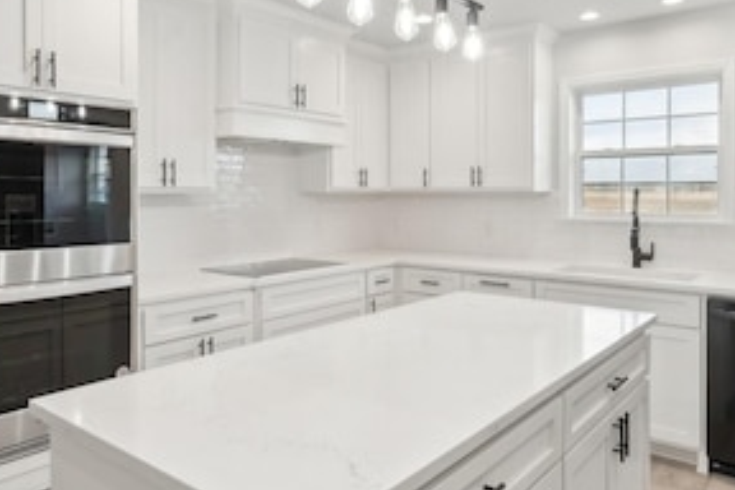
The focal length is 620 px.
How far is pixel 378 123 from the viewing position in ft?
15.4

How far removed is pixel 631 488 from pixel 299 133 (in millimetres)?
2686

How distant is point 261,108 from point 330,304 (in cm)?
125

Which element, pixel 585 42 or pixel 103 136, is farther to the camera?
pixel 585 42

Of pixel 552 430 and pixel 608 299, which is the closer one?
pixel 552 430

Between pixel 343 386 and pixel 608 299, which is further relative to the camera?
pixel 608 299

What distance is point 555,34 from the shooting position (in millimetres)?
4148

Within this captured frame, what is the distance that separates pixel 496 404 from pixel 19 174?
6.29ft

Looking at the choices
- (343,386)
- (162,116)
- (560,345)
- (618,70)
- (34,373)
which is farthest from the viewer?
(618,70)

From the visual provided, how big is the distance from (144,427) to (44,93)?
1.67m

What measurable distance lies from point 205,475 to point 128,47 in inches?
83.7

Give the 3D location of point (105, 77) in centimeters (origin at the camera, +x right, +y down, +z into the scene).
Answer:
(-107, -69, 253)

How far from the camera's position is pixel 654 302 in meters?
3.32

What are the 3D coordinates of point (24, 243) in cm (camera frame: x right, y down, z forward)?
(-127, -1, 230)

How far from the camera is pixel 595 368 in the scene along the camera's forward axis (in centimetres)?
179

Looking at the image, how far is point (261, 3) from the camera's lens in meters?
3.54

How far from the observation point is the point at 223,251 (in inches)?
157

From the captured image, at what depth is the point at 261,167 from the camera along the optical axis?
13.9 ft

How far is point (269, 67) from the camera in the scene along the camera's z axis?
3.66 metres

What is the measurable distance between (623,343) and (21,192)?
7.05 feet

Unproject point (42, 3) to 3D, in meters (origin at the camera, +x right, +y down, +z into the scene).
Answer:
(-1.23, -0.92, 2.32)

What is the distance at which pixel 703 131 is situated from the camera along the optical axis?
373 cm

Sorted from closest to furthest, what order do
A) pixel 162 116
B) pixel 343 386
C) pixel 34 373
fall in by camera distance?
pixel 343 386, pixel 34 373, pixel 162 116
